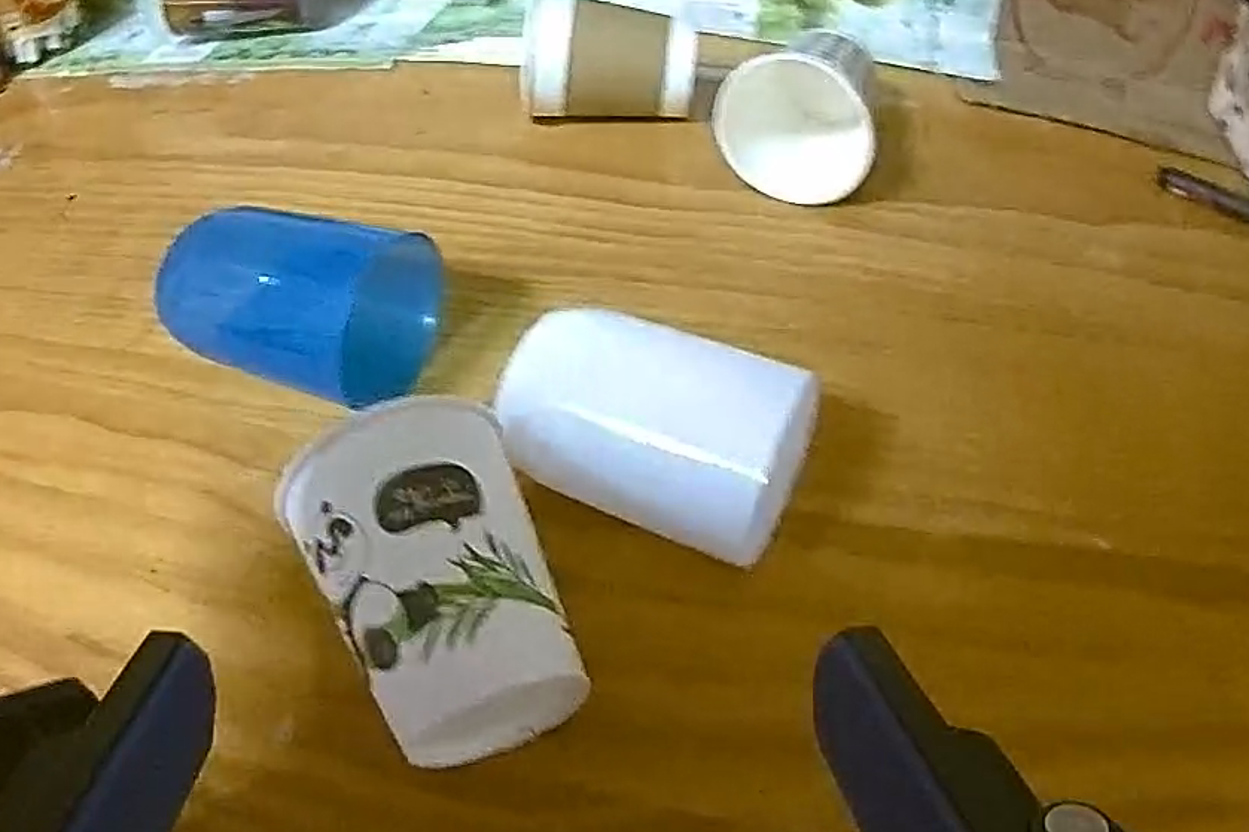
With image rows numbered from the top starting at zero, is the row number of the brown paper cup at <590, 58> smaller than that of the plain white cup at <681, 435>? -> yes
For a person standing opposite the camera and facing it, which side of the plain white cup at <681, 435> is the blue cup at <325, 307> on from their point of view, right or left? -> right
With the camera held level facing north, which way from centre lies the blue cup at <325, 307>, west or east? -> west
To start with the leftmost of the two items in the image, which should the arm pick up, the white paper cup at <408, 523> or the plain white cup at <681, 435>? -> the white paper cup
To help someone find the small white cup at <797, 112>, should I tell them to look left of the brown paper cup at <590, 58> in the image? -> no
